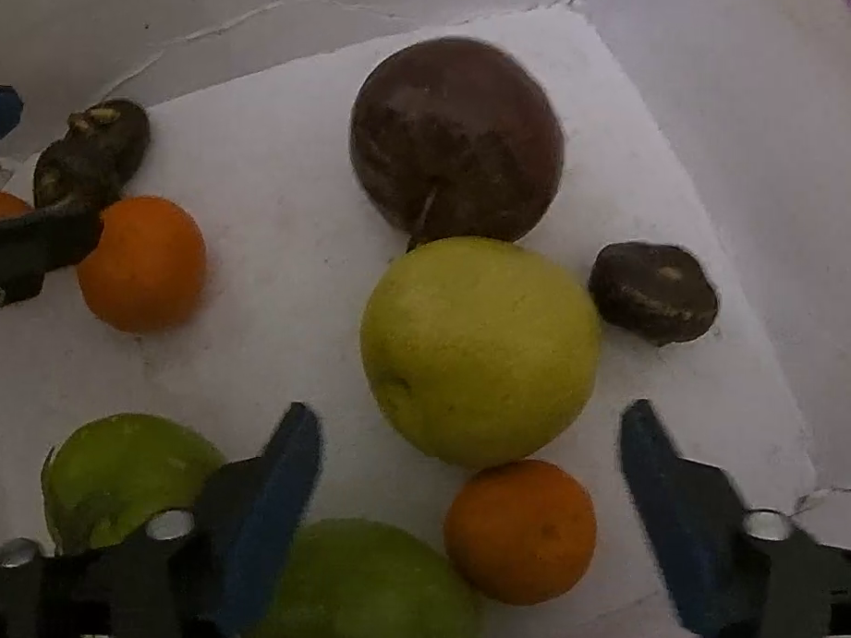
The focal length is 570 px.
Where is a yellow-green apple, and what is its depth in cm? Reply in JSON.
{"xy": [478, 348], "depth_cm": 13.2}
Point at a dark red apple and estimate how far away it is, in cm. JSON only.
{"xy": [455, 140], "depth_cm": 15.2}
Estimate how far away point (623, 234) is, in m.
0.205
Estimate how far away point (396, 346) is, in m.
0.138
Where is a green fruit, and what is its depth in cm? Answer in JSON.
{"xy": [368, 632], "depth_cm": 10.6}
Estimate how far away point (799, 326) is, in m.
0.175
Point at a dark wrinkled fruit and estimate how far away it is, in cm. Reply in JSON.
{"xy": [653, 293], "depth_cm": 16.7}
